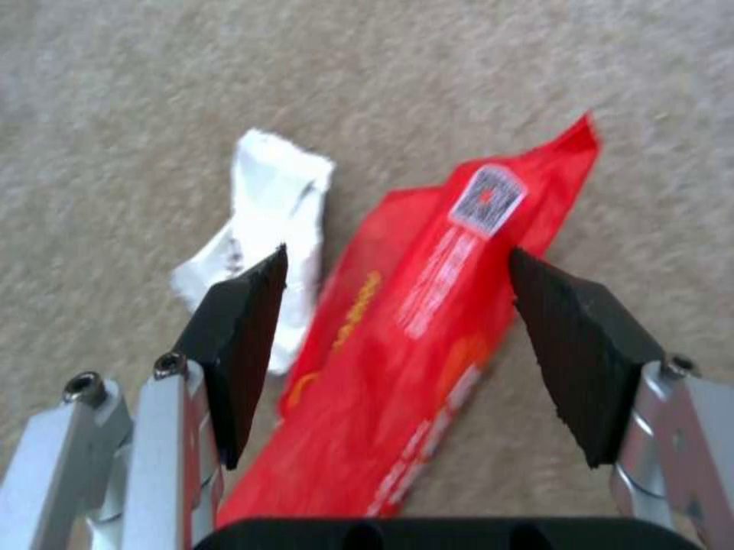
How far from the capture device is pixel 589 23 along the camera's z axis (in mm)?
196

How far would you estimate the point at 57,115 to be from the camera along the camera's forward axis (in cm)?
26.6

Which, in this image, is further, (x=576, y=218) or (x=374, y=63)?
(x=374, y=63)

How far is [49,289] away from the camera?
219 millimetres

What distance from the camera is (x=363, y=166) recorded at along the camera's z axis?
0.199 meters

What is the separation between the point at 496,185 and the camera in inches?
5.31

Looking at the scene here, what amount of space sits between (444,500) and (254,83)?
20.7 cm

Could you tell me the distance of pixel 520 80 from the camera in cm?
19.5

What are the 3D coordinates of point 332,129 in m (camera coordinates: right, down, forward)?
(-0.019, -0.061, 0.210)

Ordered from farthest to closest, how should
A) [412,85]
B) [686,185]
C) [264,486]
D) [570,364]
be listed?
[412,85]
[686,185]
[264,486]
[570,364]

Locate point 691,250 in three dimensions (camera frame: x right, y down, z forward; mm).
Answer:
(137, -7, 154)

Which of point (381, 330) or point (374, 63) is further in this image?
point (374, 63)

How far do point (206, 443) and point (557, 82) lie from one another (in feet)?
0.659

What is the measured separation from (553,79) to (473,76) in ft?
0.133

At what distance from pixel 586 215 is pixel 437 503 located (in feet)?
0.380

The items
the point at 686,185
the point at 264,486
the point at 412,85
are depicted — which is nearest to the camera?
the point at 264,486

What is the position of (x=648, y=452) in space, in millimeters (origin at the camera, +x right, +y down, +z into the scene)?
(62, 29, 80)

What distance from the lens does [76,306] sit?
212 millimetres

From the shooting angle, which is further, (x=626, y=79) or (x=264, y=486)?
(x=626, y=79)

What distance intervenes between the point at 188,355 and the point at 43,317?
0.195m

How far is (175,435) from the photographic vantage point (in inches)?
2.61

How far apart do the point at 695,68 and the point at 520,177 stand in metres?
0.121

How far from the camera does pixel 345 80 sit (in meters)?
0.220
